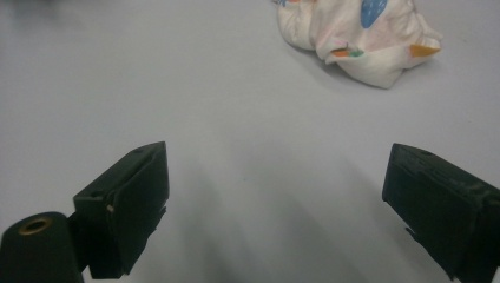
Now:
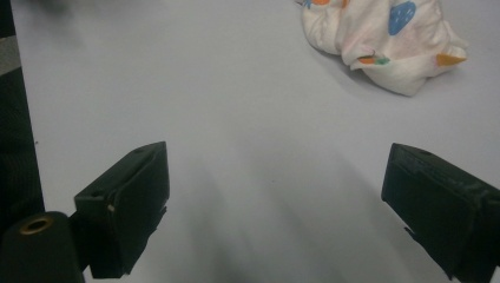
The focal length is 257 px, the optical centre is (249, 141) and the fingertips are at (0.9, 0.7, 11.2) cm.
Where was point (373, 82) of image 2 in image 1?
[349, 76]
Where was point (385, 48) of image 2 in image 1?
[359, 41]
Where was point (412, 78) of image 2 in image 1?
[387, 70]
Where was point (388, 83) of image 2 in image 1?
[363, 75]
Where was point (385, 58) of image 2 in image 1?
[358, 50]
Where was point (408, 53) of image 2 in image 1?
[382, 45]
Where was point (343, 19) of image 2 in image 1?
[315, 13]
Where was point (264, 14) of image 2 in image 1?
[240, 14]
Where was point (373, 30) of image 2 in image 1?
[345, 22]
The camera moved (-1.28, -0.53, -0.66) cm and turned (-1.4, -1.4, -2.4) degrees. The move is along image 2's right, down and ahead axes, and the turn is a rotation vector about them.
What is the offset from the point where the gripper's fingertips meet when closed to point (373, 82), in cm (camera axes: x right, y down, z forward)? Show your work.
In image 1: (349, 76)
Lens distortion: small
Corrected for the turn = (349, 76) rotated by (1.4, 1.4, 2.4) degrees = (360, 73)
Parallax in x = 360 - 373 = -13 px
Pixels from centre = 360 - 249 = 111 px
Depth = (focal length * move right - pixels from centre * move ahead) / parallax = (257 * (-1.28) - 111 * (-0.66)) / (-13) = (-328.96 - (-73.26)) / (-13) = -255.7 / (-13) = 19.7 cm
Right of the camera = (x - centre x) * depth / focal length = (373 - 249) * 19.7 / 257 = 9.5 cm
Down from the camera = (y - centre y) * depth / focal length = (82 - 141) * 19.7 / 257 = -4.5 cm
From the fingertips = (right, down, depth) - fingertips = (9.5, -4.5, 19.7) - (0.9, 0.7, 11.2) = (8.6, -5.2, 8.5) cm
Would the fingertips close on that exact spot? no
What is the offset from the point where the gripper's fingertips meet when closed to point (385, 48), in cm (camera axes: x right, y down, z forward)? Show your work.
In image 1: (359, 41)
Lens distortion: small
Corrected for the turn = (359, 41) rotated by (1.4, 1.4, 2.4) degrees = (372, 37)
Parallax in x = 372 - 385 = -13 px
Pixels from centre = 372 - 249 = 123 px
Depth = (focal length * move right - pixels from centre * move ahead) / parallax = (257 * (-1.28) - 123 * (-0.66)) / (-13) = (-328.96 - (-81.18)) / (-13) = -247.78 / (-13) = 19.1 cm
Right of the camera = (x - centre x) * depth / focal length = (385 - 249) * 19.1 / 257 = 10.1 cm
Down from the camera = (y - centre y) * depth / focal length = (48 - 141) * 19.1 / 257 = -6.9 cm
From the fingertips = (right, down, depth) - fingertips = (10.1, -6.9, 19.1) - (0.9, 0.7, 11.2) = (9.2, -7.6, 7.9) cm
Would the fingertips close on that exact spot? no
